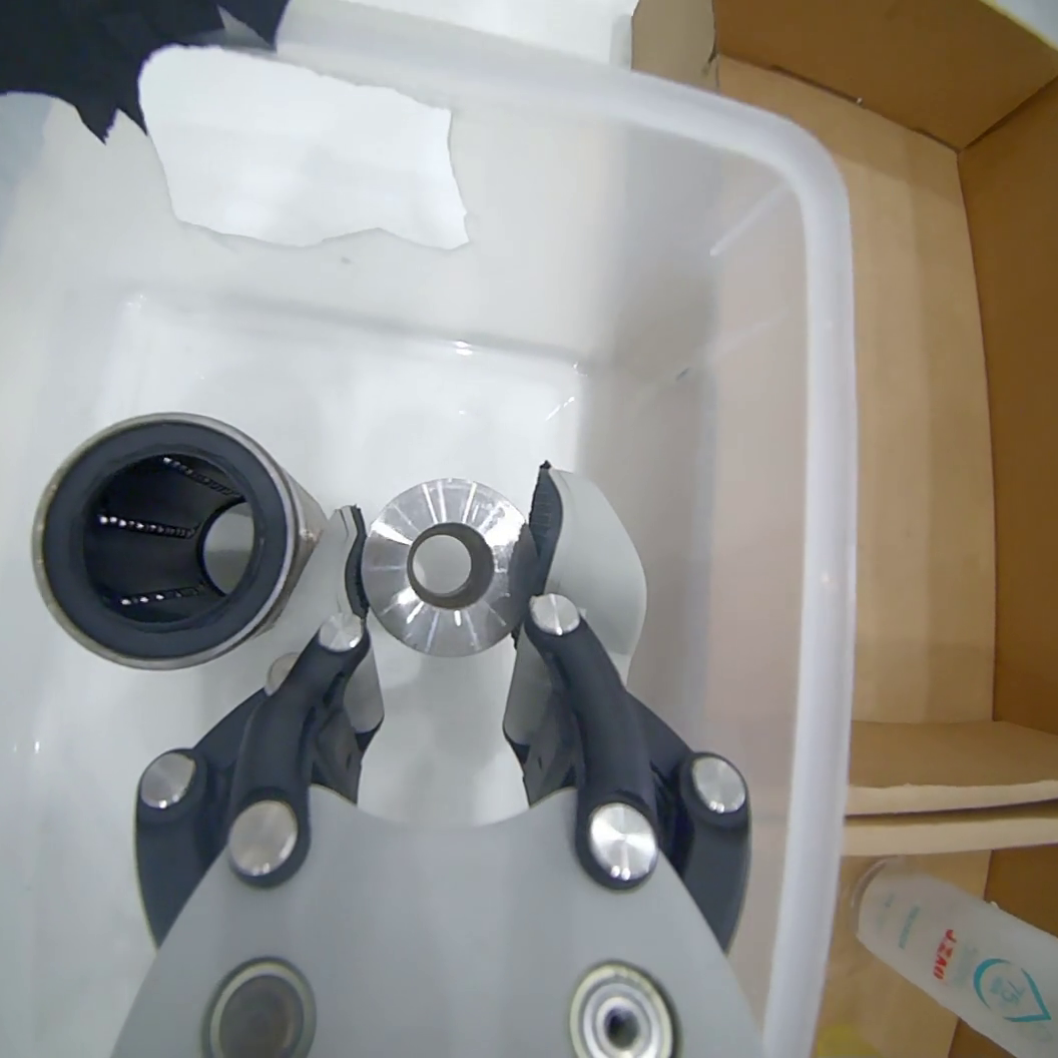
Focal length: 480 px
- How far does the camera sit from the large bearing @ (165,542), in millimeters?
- 129 millimeters.
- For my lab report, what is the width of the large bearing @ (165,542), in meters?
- 0.051 meters.
